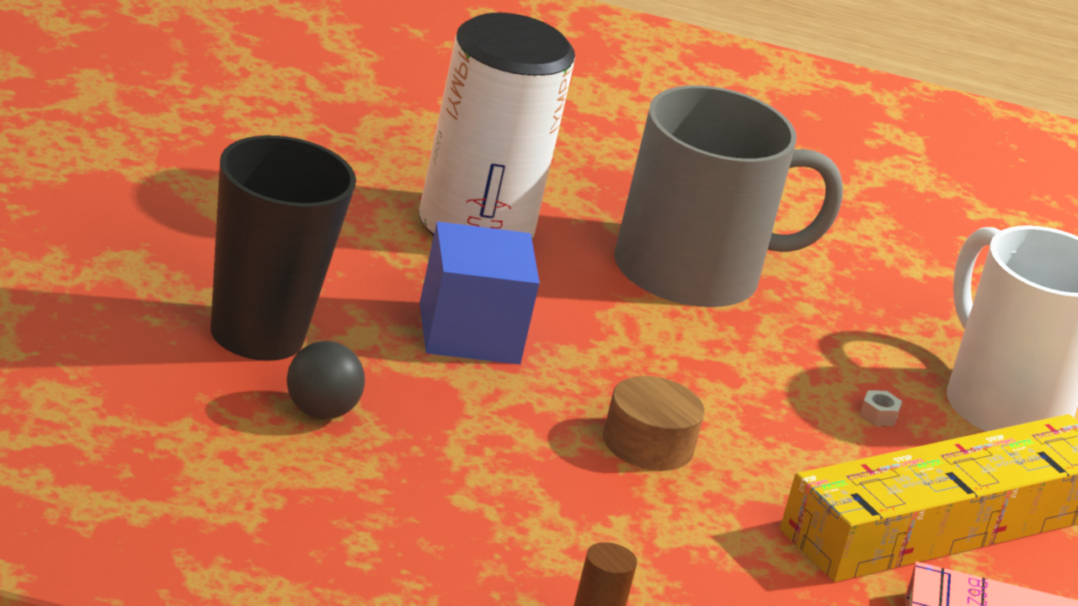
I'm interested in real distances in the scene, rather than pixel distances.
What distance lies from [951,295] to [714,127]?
170mm

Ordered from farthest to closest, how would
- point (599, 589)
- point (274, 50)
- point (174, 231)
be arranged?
point (274, 50)
point (174, 231)
point (599, 589)

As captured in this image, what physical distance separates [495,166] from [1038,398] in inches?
12.60

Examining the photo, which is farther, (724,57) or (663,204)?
(724,57)

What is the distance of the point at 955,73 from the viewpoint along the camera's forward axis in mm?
4049

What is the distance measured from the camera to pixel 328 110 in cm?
221.8

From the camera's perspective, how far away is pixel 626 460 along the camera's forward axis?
1.960 metres

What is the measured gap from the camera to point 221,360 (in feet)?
6.454

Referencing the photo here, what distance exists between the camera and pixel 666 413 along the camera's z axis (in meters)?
1.958

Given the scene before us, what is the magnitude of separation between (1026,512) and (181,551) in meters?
0.447

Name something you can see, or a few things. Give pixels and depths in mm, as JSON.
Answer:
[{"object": "cup", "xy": [274, 241], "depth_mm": 1928}, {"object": "ball", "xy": [325, 380], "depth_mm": 1914}]

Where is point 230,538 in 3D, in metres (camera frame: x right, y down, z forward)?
(-0.149, 0.113, 1.834)

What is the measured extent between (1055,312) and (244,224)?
434 mm

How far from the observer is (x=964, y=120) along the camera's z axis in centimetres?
237.0

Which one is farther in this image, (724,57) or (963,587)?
(724,57)

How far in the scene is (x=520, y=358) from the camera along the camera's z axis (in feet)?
6.626

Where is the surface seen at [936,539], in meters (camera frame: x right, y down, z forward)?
(0.202, 0.120, 1.933)

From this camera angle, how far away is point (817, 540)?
1.910m
